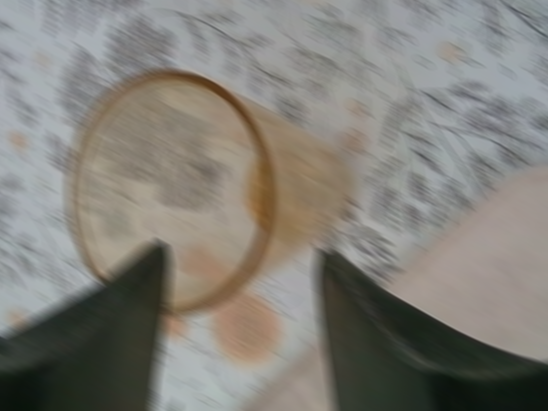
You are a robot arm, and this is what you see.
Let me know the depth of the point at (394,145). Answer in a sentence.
It's about 27.8 cm away.
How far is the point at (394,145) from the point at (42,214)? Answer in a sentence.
It's about 26.6 cm.
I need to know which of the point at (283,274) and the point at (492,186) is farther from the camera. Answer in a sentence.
The point at (283,274) lies farther out.
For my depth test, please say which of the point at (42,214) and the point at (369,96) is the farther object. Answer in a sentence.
The point at (42,214) is further away.
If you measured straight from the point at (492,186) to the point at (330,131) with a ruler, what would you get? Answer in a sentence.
I'd say 8.9 cm.
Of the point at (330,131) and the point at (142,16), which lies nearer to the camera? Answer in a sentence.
It's the point at (330,131).
